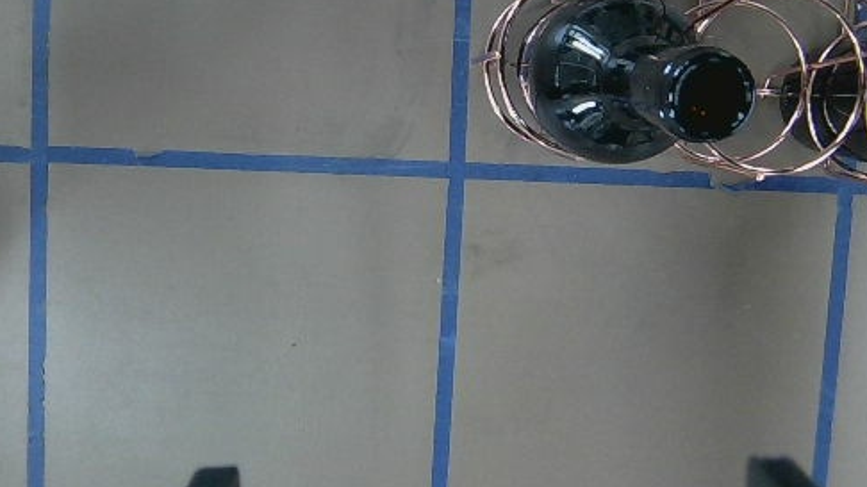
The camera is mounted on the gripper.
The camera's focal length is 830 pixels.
What is the separation between the fingertips and the bottle at (619, 81)? Reply in plain English.
The Euclidean distance from the gripper fingertips to the bottle at (619, 81) is 7.1in.
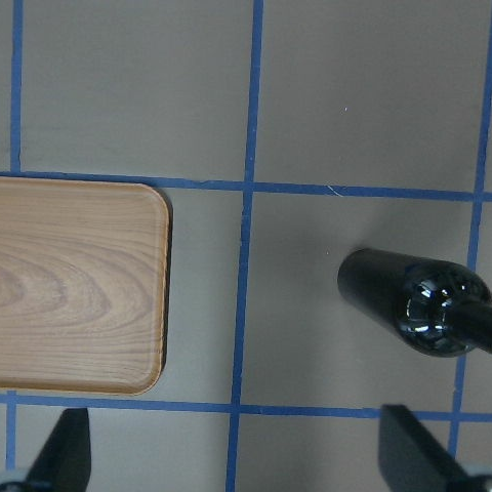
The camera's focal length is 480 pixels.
What is the separation between the fingertips and the bottle at (434, 302)? Reply in plain English.
The Euclidean distance from the gripper fingertips to the bottle at (434, 302) is 9.4in.
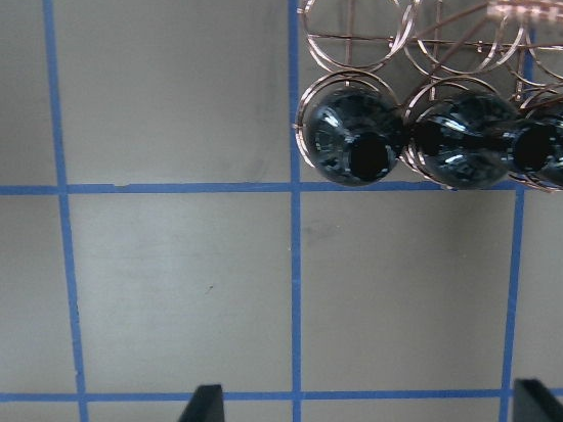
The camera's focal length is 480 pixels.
What is the separation between the fingertips and the bottle at (472, 138)? Reply in plain English.
The Euclidean distance from the gripper fingertips to the bottle at (472, 138) is 8.0in.
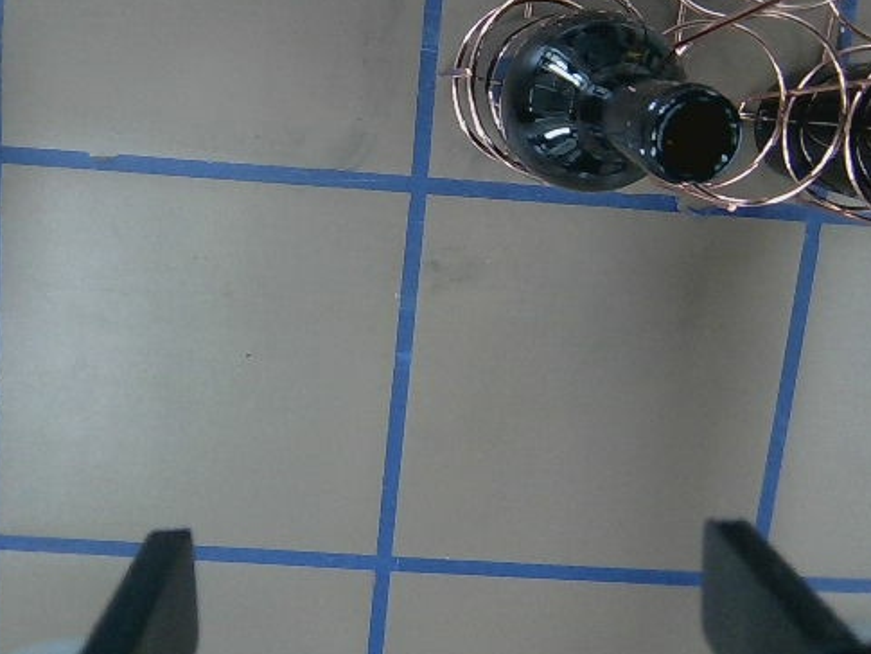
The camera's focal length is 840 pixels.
What is the separation between the fingertips and the bottle at (598, 108)? Reply in plain English.
The Euclidean distance from the gripper fingertips to the bottle at (598, 108) is 6.9in.
